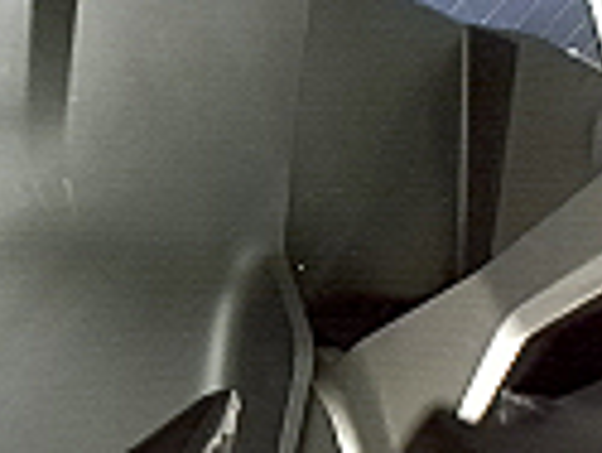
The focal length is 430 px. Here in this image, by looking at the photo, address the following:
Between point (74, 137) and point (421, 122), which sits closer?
point (74, 137)

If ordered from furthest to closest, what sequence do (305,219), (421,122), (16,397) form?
(421,122) → (305,219) → (16,397)

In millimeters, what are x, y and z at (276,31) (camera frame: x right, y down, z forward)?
(-14, -111, 248)

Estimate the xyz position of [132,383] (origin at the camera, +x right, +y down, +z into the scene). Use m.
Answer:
(-0.088, 0.082, 0.221)

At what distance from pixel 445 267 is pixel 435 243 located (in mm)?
24

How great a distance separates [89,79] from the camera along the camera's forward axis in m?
0.204

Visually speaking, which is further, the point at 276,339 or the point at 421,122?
the point at 421,122

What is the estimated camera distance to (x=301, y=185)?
0.296 m

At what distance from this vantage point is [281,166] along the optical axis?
0.254 metres

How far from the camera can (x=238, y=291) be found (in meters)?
0.241

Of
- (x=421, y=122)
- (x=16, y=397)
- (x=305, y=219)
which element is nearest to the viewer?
(x=16, y=397)

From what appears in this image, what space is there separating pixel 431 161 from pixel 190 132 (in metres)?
0.210

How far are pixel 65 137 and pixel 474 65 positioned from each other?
33.1 centimetres

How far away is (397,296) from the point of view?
34.5cm

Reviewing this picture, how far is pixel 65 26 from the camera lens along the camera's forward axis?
0.644ft

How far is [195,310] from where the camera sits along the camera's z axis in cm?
23.4

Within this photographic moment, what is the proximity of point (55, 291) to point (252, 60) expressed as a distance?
159 mm

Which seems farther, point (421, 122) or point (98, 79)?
point (421, 122)

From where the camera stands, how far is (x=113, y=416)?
0.715 feet

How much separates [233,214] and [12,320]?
11.8 centimetres

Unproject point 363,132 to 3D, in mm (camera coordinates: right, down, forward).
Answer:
(47, -70, 325)

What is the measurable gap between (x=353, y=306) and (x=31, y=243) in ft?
0.704

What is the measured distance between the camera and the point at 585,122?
40.3 centimetres
